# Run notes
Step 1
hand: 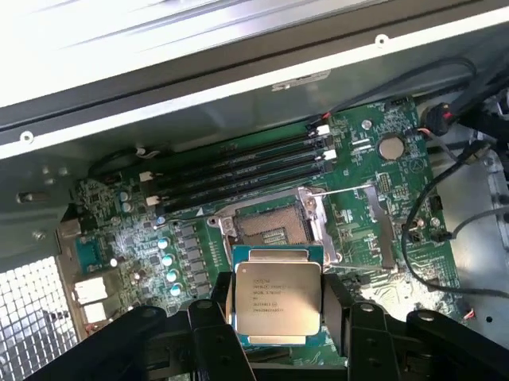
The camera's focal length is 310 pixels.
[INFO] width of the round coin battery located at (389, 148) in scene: 0.9 inches
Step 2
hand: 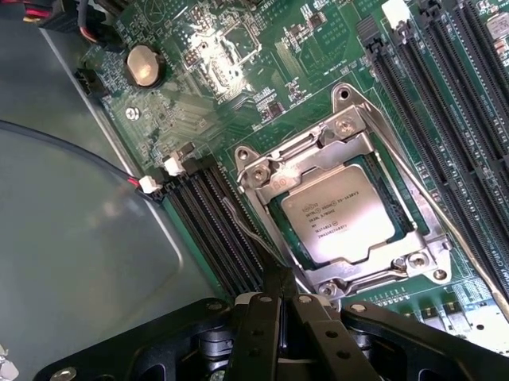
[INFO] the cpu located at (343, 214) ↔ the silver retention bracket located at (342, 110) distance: 1.9 inches
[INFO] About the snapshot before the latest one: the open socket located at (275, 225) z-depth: 10.4 inches
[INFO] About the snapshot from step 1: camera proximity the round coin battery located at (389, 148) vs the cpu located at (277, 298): The cpu
